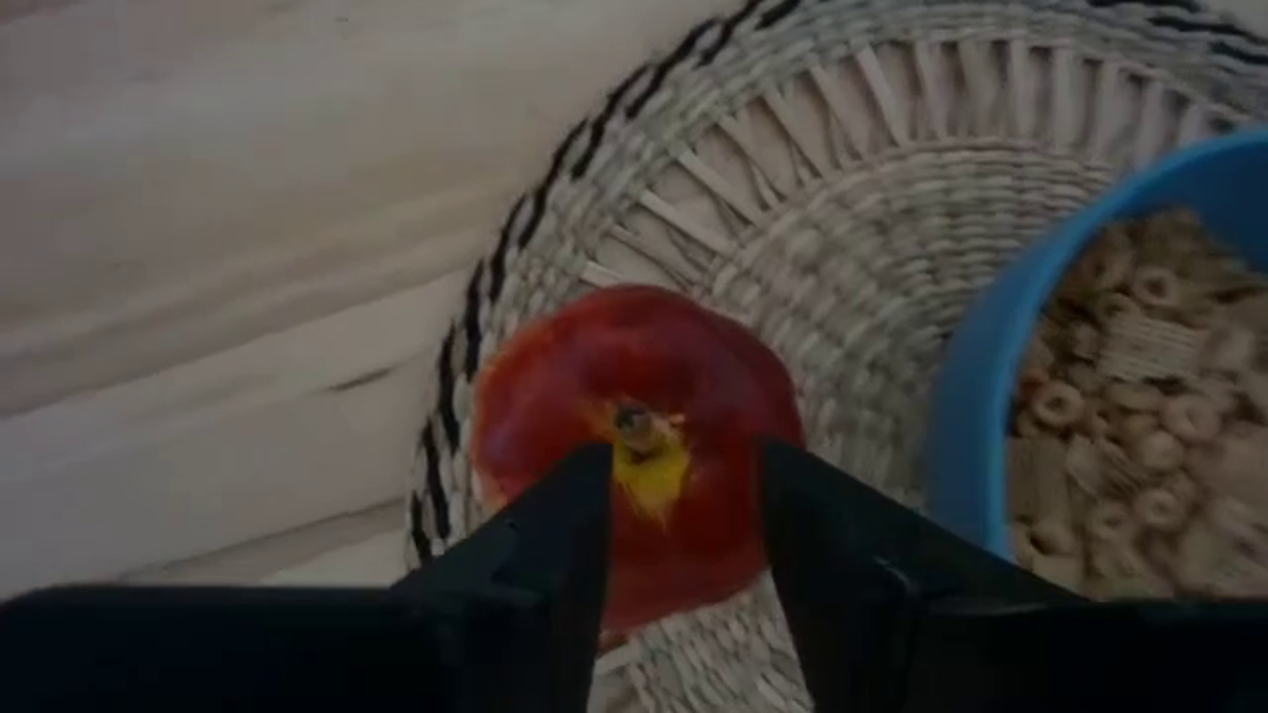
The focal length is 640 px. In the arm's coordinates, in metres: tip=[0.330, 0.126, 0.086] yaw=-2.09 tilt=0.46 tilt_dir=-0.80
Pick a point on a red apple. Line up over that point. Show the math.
Red apple: at (634, 446)
Where the gripper would land: (691, 471)
Gap right in the picture ~ -0.010 m
Gap up in the picture ~ 0.005 m
Picture right, in the arm's axes = (cos(yaw), sin(yaw)) = (cos(-2.09), sin(-2.09)) = (-0.496, -0.868)
Picture up, in the arm's axes = (-sin(yaw), cos(yaw)) = (0.868, -0.496)
Move = gap right * picture right + gap up * picture up = -0.010 * (-0.496, -0.868) + 0.005 * (0.868, -0.496) = (0.009, 0.006) m
Goal = tip + move = (0.330, 0.126) + (0.009, 0.006) = (0.339, 0.132) m
Distance to move = sqrt(0.009**2 + 0.006**2) = 0.011 m
Lined up before moving (within 0.02 m)? 0.011 < 0.02, so yes
